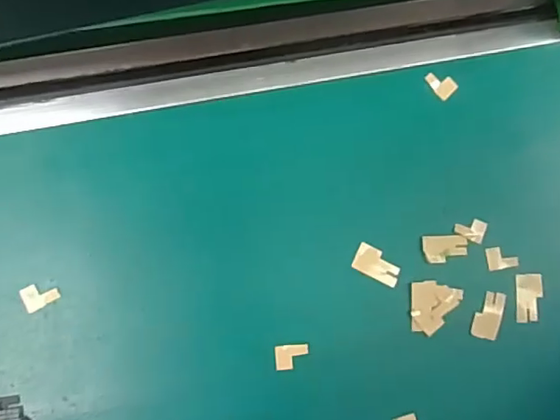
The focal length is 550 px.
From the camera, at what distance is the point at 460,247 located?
31.8 centimetres

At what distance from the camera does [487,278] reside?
1.053 ft

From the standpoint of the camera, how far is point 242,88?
31.3cm

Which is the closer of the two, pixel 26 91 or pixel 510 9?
pixel 26 91

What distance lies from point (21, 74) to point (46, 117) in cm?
2.8

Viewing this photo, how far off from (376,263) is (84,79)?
195 mm

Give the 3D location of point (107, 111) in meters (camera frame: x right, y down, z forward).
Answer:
(-0.097, -0.055, 0.308)

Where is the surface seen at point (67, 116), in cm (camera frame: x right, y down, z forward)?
(-11.8, -5.2, 30.4)

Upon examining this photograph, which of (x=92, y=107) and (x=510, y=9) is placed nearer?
(x=92, y=107)

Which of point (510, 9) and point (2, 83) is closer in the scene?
point (2, 83)

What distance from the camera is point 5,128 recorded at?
29.7 cm

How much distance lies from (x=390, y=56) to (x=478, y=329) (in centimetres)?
16.8

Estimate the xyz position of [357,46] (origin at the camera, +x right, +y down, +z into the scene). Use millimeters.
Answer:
(46, -98, 328)

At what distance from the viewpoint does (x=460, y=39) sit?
334 millimetres

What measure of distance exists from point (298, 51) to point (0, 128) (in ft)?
0.557

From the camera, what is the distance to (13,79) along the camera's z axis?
0.302 meters

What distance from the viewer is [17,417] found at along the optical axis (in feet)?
0.934

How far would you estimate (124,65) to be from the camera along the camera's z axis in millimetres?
312

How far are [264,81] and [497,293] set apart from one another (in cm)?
18.3

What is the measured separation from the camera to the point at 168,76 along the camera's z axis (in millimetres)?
313

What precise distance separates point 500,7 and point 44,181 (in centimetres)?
45.6
